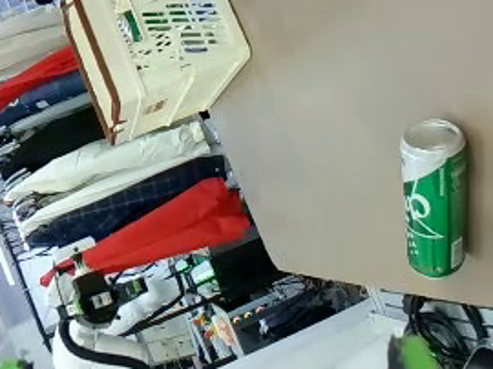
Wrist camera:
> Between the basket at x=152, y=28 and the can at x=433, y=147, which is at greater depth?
The basket
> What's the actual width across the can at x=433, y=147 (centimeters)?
5.1cm
